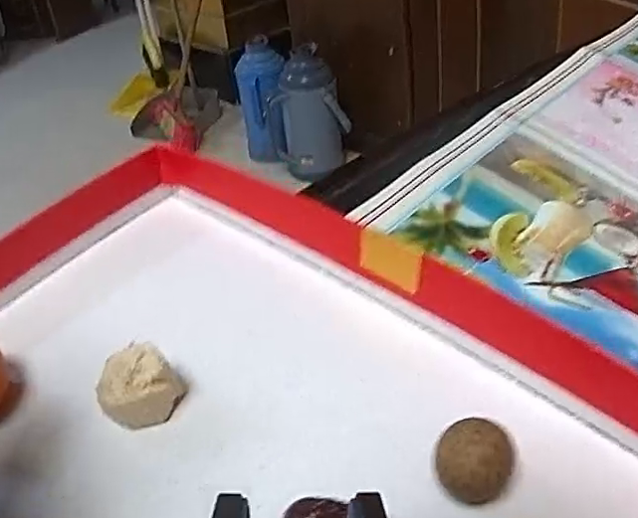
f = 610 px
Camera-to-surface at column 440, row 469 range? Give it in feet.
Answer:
0.5
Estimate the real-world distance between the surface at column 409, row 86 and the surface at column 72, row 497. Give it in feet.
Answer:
4.8
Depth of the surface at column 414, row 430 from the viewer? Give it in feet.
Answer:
0.6
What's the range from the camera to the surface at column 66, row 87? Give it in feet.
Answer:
8.4
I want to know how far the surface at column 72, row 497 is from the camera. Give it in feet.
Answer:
0.5
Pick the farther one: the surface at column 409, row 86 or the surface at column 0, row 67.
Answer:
surface at column 0, row 67
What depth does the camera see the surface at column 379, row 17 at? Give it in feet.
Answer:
4.7
